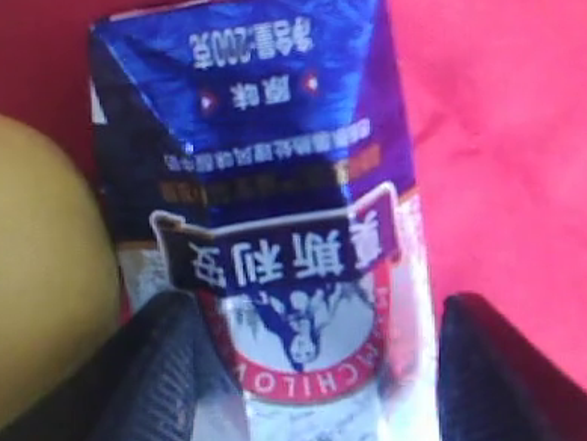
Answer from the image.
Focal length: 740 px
| the spot at pixel (385, 162) depth value | 4.7 inches |
| depth of the spot at pixel (43, 67) | 5.6 inches |
| estimated depth of the spot at pixel (231, 14) | 4.2 inches |
| 3D dist the spot at pixel (43, 67) to the spot at pixel (548, 86) | 4.3 inches |
| camera-to-spot at pixel (548, 86) distance | 6.6 inches |
